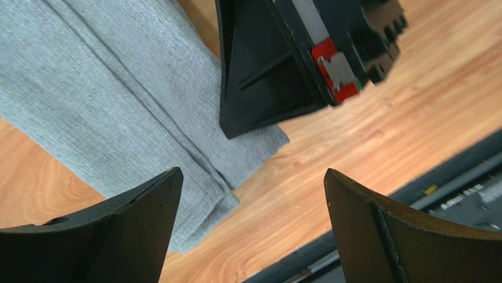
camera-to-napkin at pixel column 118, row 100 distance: 19.8 cm
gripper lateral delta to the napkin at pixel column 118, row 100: left: 10.6 cm
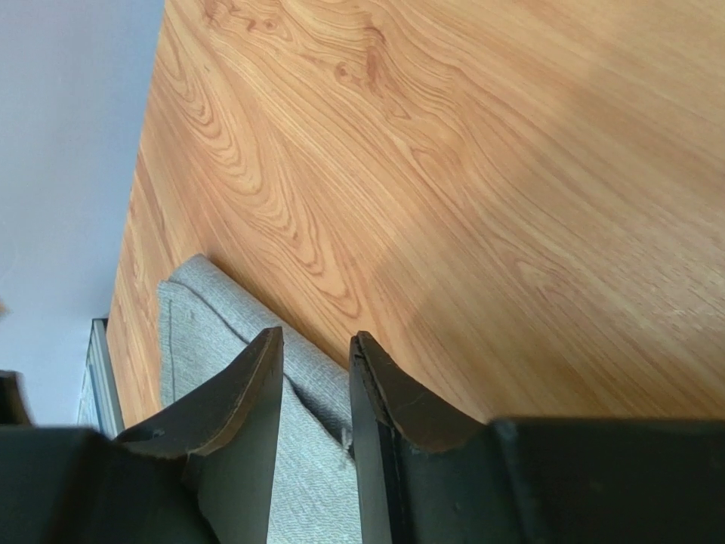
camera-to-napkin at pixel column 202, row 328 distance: 29.6 cm
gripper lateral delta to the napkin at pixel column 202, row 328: left: 6.9 cm
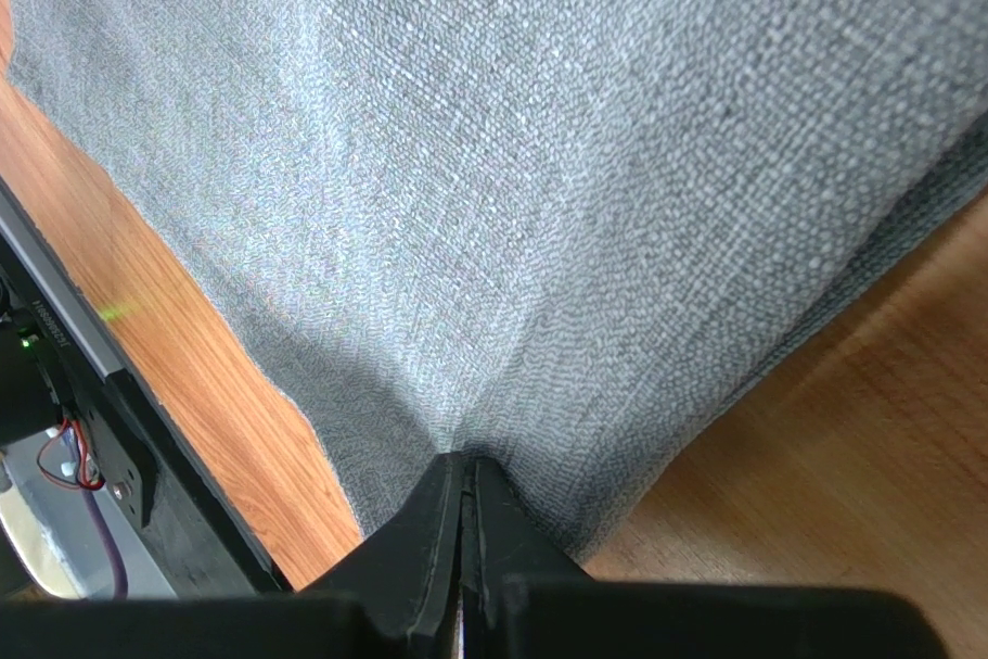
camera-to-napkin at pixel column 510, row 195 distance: 11.7 cm
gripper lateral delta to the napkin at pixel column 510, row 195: right: 0.9 cm
